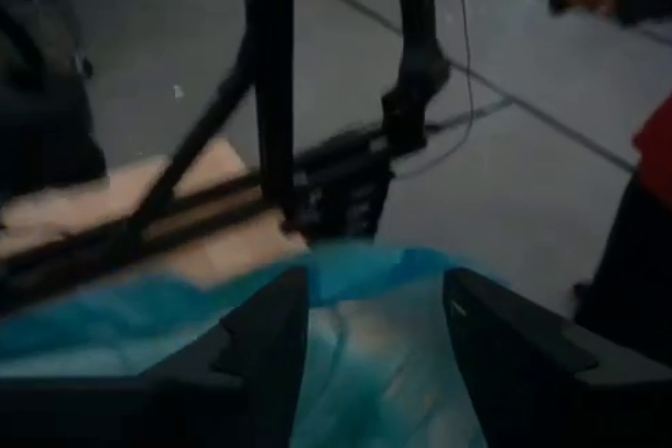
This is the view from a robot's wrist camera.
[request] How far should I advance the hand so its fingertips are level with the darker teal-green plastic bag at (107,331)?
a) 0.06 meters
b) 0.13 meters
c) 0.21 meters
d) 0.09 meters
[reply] a)
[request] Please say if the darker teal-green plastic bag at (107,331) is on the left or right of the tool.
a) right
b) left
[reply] b)
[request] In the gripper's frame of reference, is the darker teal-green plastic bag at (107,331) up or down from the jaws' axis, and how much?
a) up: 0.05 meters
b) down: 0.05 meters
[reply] b)
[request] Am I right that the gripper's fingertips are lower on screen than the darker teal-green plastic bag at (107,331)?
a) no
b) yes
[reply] a)
